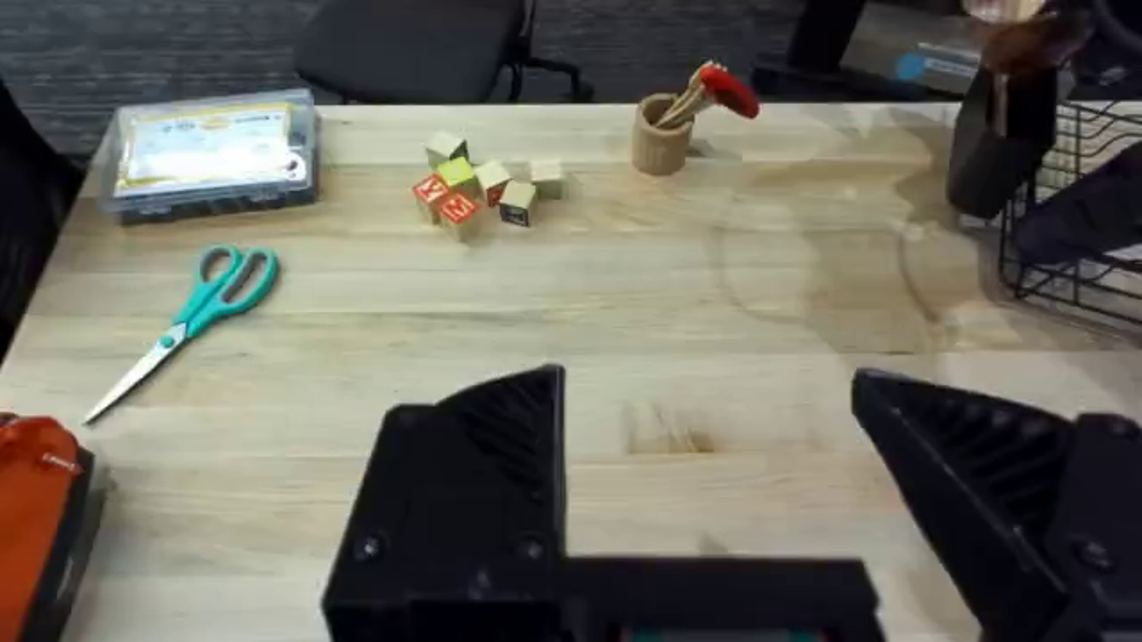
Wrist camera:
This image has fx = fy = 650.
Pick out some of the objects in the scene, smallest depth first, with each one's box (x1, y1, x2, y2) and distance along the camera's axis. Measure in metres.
orange and black case: [0, 414, 105, 642], 0.476 m
black wire basket: [999, 103, 1142, 330], 0.612 m
wooden letter block: [439, 193, 478, 241], 0.621 m
teal scissors: [84, 244, 278, 424], 0.622 m
wooden letter block: [500, 180, 537, 226], 0.628 m
wooden letter block: [412, 175, 448, 225], 0.634 m
wooden letter block: [475, 160, 510, 207], 0.642 m
wooden letter block: [437, 157, 480, 198], 0.643 m
wooden letter block: [530, 160, 566, 200], 0.643 m
clear plastic case: [100, 89, 319, 225], 0.646 m
small wooden cup: [632, 93, 694, 177], 0.654 m
wooden letter block: [425, 132, 468, 169], 0.661 m
black office chair: [294, 0, 592, 103], 1.300 m

